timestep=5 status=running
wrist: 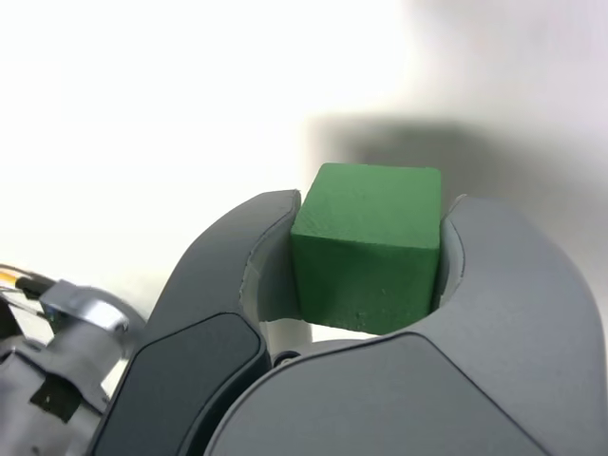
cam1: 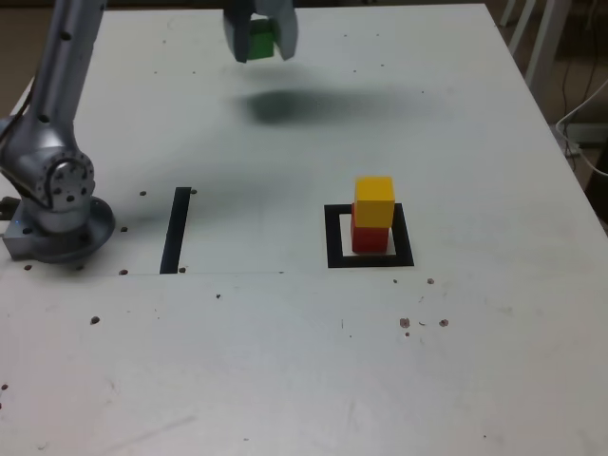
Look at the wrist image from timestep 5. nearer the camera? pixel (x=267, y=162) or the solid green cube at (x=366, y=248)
The solid green cube at (x=366, y=248)
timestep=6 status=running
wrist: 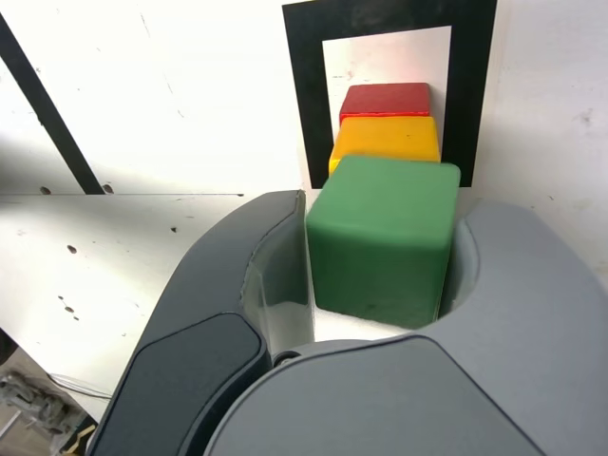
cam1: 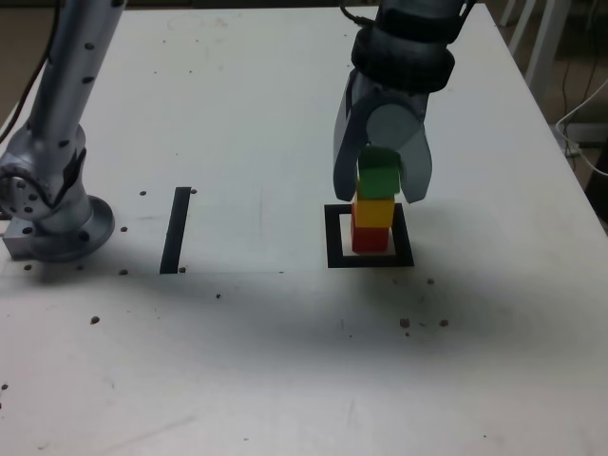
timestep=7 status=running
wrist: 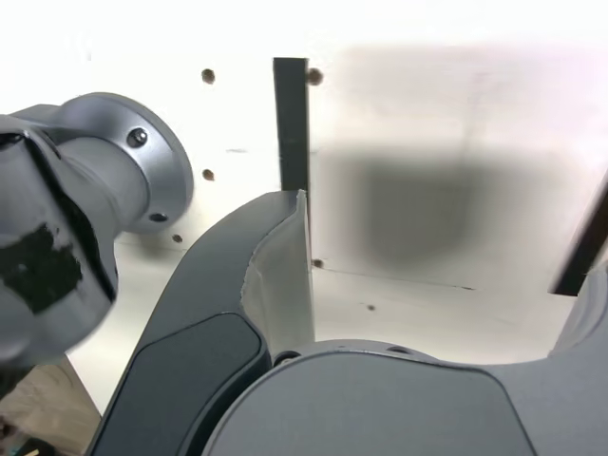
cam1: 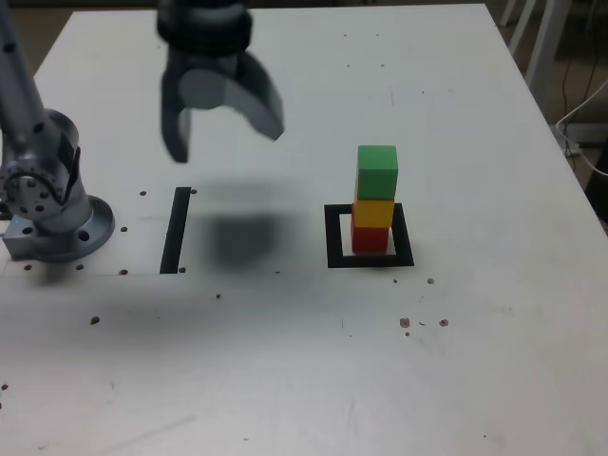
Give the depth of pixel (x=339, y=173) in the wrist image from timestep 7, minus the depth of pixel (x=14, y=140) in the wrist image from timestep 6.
-40 millimetres
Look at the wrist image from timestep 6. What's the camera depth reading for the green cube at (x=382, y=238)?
96 millimetres
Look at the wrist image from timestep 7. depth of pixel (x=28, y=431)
2718 millimetres
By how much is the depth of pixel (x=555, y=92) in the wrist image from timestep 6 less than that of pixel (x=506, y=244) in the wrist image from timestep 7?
65 millimetres
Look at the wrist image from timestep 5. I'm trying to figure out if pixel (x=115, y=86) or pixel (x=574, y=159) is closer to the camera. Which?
Pixel (x=574, y=159)
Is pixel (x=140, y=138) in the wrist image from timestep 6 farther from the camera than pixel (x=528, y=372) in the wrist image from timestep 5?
Yes
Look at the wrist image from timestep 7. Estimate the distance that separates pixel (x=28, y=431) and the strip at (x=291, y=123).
3560 millimetres
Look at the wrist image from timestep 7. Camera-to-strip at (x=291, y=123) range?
227 millimetres
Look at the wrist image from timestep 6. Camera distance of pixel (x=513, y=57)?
173 millimetres
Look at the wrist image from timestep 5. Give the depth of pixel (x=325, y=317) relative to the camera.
116 millimetres
